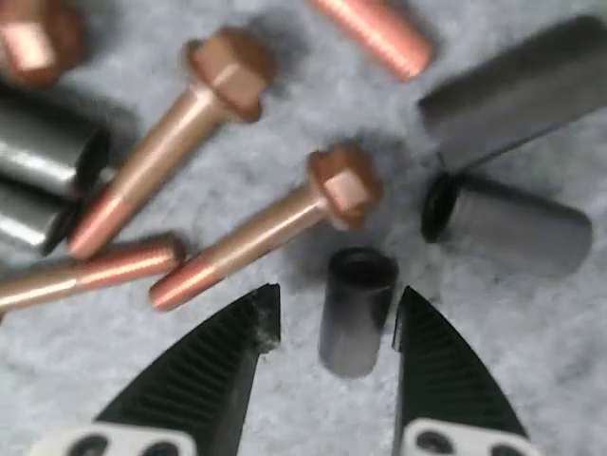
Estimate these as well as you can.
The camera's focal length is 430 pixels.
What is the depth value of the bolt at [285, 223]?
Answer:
4.1 in.
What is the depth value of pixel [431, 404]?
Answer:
3.3 in.
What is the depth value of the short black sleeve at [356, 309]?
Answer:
4.4 in.
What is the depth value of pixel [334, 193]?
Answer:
3.7 in.
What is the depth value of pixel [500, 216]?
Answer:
3.8 in.
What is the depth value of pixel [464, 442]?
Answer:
2.9 in.
